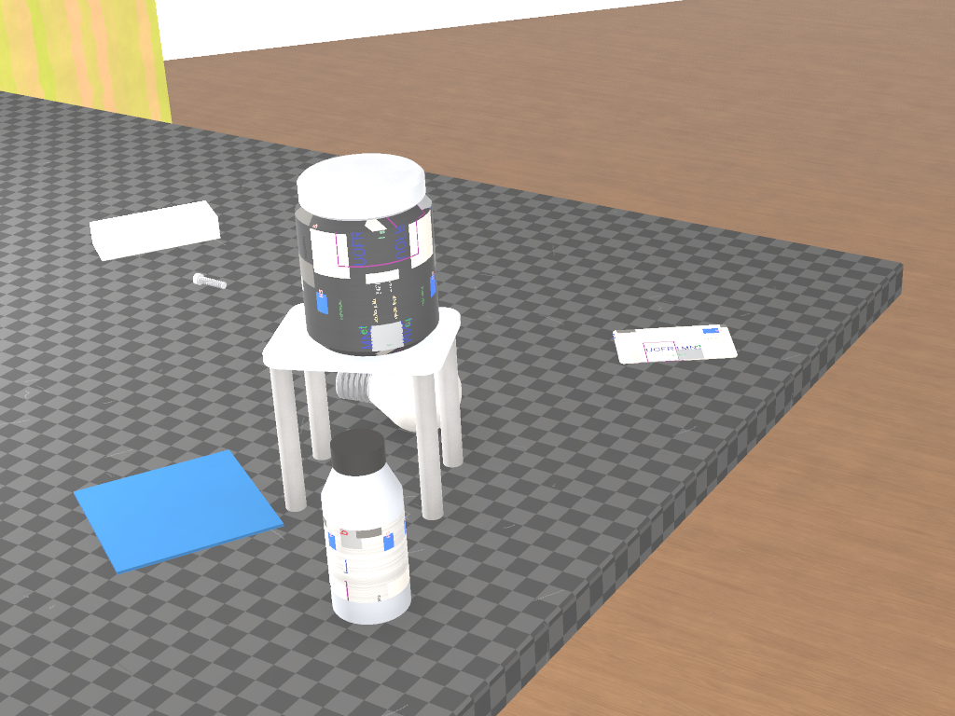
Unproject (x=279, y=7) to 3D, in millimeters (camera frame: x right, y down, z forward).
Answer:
(-524, -926, 4457)

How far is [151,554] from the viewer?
102.5cm

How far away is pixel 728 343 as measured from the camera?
1242 mm

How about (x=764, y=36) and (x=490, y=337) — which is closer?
(x=490, y=337)

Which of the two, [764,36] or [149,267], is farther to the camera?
[764,36]

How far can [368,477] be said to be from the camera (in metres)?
0.920

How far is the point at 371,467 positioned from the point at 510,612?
121mm

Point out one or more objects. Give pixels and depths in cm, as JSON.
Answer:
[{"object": "block", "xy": [154, 230], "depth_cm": 144.4}, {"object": "jar", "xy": [366, 254], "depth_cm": 97.3}]

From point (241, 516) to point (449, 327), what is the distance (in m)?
0.178

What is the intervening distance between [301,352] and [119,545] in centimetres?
16.5

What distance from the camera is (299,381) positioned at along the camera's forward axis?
1222mm

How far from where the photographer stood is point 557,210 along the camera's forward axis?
1.492 metres

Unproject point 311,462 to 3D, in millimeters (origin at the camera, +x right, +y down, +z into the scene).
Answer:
(-110, 70, 1118)

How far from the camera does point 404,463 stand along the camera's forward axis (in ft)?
3.645

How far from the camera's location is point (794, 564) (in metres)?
2.236

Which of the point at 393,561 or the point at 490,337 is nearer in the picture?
the point at 393,561

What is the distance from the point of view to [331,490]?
36.49 inches

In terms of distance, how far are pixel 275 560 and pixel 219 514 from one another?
2.61 inches
